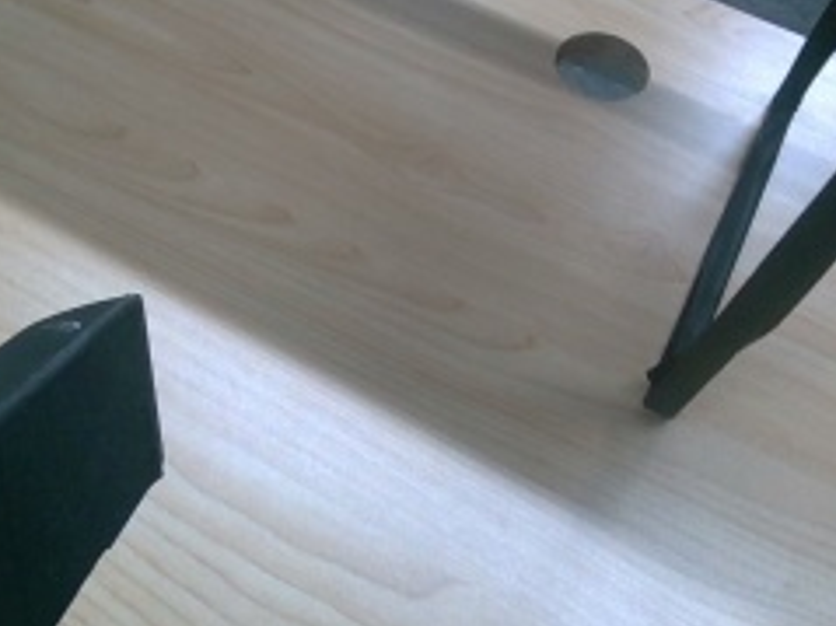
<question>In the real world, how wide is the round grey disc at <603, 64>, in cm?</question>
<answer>4.7 cm</answer>
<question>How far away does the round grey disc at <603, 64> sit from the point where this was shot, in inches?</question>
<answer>15.1 in</answer>
